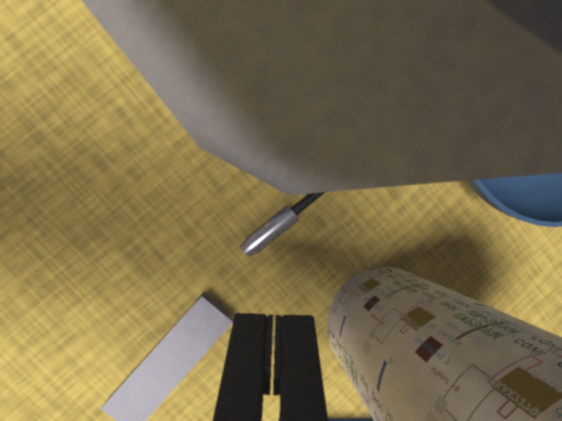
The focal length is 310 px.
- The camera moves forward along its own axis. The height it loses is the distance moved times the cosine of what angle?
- ~8 deg
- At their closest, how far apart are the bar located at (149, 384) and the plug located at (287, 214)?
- ~1.4 inches
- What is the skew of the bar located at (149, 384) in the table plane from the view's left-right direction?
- ~48 deg
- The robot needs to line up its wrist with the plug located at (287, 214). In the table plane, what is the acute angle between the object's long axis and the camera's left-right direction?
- ~38 deg
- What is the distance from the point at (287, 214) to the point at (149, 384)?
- ~5.2 inches
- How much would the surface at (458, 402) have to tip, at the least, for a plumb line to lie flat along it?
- ~0 deg
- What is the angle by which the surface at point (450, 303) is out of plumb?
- ~0 deg
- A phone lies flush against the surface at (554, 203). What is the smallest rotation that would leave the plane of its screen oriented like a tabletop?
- ~55 deg
